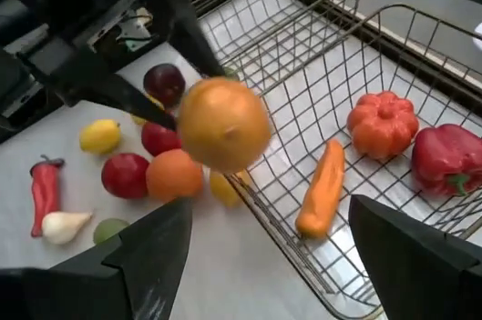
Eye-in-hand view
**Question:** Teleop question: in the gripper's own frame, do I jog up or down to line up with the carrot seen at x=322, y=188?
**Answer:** down

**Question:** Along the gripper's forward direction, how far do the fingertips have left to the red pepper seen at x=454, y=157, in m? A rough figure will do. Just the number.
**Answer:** 0.18

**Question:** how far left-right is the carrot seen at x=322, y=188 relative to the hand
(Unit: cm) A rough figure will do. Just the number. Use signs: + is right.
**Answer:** +8

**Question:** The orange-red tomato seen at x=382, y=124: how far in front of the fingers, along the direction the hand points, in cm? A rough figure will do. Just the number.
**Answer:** 24

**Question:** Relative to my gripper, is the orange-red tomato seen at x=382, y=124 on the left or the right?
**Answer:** right

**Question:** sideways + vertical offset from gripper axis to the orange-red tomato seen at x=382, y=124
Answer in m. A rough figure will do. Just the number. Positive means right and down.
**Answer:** +0.15, +0.03

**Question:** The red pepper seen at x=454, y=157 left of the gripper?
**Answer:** no

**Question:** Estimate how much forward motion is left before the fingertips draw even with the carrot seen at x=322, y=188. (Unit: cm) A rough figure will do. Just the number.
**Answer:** 21

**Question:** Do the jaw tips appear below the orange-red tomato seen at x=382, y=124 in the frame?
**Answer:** yes

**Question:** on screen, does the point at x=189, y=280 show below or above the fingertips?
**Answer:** below

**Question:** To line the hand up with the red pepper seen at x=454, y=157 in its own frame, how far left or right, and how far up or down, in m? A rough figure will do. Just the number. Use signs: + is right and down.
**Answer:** +0.20, +0.05

